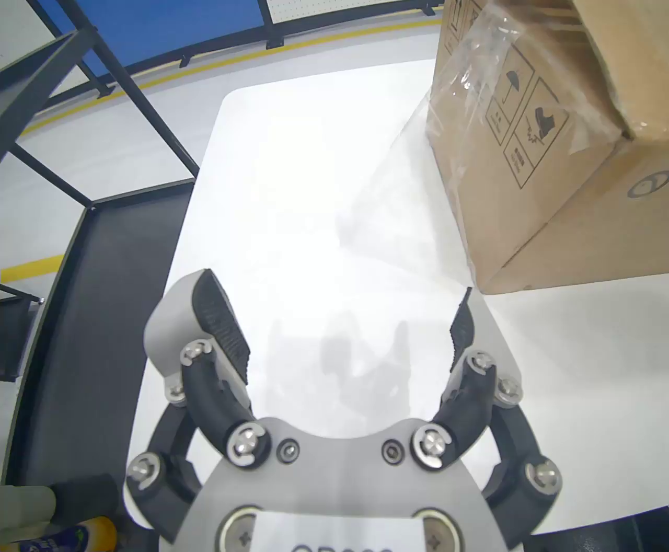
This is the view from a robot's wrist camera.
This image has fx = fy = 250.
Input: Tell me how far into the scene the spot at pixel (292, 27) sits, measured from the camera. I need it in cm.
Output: approx. 173.7 centimetres
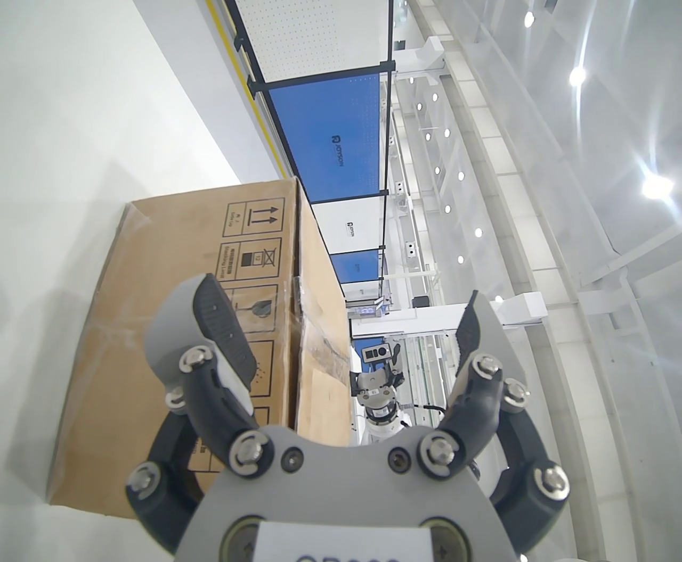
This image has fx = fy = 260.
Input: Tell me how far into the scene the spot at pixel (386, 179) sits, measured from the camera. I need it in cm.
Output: approx. 294.8 centimetres
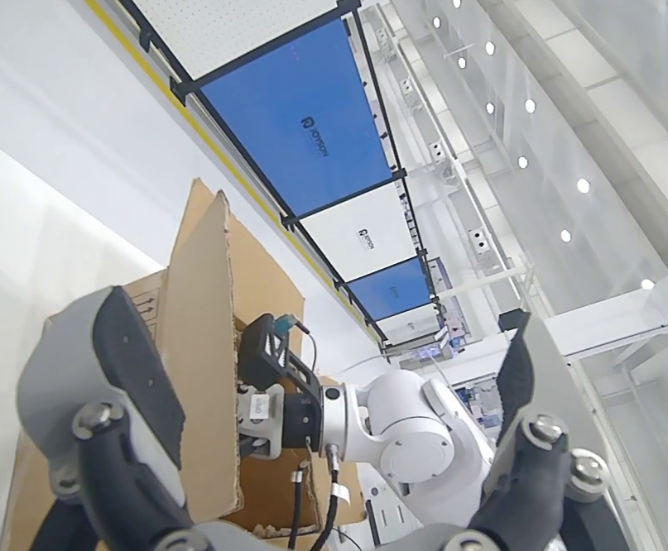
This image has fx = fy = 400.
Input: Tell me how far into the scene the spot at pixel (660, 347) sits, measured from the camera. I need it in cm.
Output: approx. 567.8 centimetres
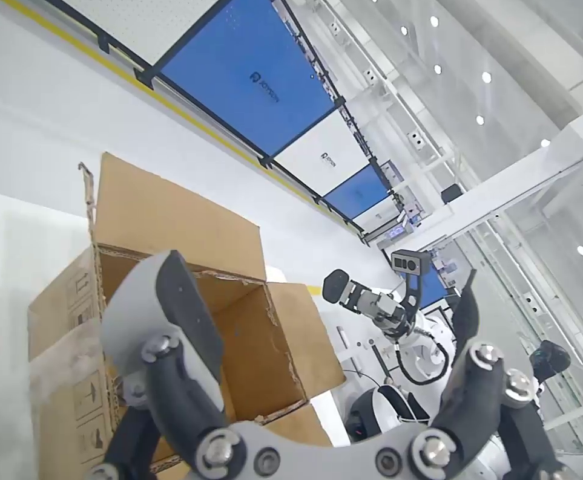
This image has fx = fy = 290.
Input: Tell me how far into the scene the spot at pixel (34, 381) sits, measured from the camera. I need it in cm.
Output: approx. 34.4 centimetres
